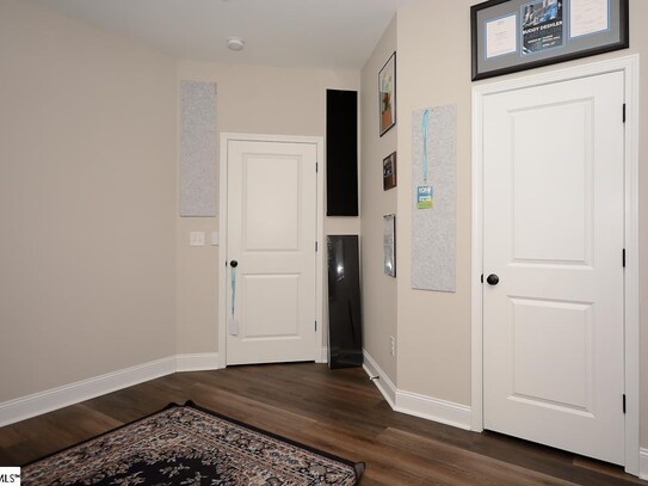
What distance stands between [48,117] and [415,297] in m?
2.89

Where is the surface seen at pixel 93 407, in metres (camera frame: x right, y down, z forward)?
(-1.64, 1.18, 2.78)

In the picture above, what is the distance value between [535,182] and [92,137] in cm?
318

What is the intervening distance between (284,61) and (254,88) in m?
0.38

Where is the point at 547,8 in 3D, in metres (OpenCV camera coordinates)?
(1.27, -1.33, 2.07)

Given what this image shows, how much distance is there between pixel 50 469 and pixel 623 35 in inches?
144

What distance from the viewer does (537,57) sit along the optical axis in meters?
2.10

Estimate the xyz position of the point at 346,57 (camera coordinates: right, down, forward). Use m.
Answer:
(0.22, -1.72, 3.48)

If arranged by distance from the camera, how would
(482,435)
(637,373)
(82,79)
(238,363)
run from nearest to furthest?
(637,373) → (482,435) → (82,79) → (238,363)

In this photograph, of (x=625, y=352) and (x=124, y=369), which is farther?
(x=124, y=369)

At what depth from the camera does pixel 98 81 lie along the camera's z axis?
3052 mm

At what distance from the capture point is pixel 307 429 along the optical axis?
2.38 metres

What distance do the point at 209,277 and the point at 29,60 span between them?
206 centimetres

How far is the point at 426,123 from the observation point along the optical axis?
2.51 m

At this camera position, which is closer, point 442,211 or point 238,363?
point 442,211

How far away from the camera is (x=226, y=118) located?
3641 mm

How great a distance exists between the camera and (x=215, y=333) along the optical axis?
3609 mm

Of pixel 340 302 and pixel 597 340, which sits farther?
pixel 340 302

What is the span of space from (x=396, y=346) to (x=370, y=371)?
809 mm

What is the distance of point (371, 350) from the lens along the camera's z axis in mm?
3362

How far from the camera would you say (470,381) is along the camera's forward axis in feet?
7.65

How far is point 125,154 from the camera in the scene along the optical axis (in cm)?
324

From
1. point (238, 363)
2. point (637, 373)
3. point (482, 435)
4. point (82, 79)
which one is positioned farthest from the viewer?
point (238, 363)
